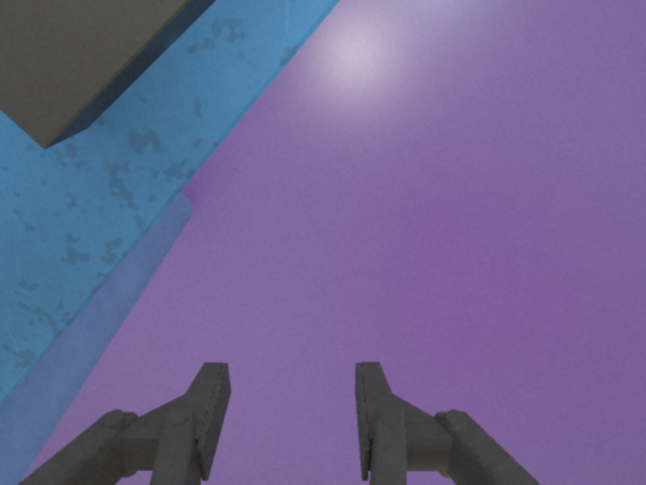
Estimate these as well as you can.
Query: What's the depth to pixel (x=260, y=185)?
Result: approx. 96.1 cm
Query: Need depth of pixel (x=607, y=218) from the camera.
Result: approx. 99.9 cm
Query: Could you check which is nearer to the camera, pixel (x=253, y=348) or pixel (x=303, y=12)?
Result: pixel (x=303, y=12)
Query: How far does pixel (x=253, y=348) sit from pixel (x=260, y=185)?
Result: approx. 45.6 cm
